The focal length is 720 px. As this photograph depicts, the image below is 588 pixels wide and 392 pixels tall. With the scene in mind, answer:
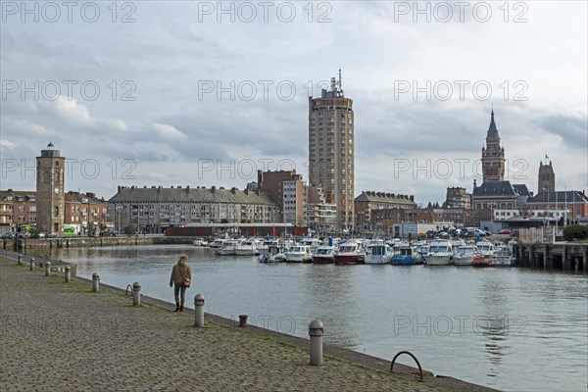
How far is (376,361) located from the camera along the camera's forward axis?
17.6 metres

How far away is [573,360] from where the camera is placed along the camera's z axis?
90.6ft

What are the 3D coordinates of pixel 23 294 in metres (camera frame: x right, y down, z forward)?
(-12.56, 4.57, 33.47)

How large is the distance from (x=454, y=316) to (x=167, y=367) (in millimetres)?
28363

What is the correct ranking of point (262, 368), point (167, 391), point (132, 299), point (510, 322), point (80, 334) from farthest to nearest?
point (510, 322)
point (132, 299)
point (80, 334)
point (262, 368)
point (167, 391)

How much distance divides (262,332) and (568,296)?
3658 cm

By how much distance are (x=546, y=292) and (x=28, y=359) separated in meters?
47.0

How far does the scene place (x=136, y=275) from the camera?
7419cm

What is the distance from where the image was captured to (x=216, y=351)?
18.2 m

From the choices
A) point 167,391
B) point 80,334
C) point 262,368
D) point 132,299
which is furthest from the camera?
point 132,299

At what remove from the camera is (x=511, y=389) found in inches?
906

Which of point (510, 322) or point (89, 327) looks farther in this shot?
point (510, 322)

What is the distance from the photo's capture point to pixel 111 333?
21.1m

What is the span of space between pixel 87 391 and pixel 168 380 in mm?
1679

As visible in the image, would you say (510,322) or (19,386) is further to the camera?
(510,322)

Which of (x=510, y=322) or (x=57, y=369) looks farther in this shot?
(x=510, y=322)

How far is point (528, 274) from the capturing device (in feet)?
255

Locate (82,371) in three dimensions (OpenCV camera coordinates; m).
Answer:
(-4.46, 3.72, 15.25)

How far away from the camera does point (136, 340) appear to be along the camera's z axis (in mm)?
19875

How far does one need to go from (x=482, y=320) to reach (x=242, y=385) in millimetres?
27438

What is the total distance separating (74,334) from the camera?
68.2ft

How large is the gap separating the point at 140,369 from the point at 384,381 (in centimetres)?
523

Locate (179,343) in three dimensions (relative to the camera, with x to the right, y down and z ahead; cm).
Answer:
(-307, 397, 1942)
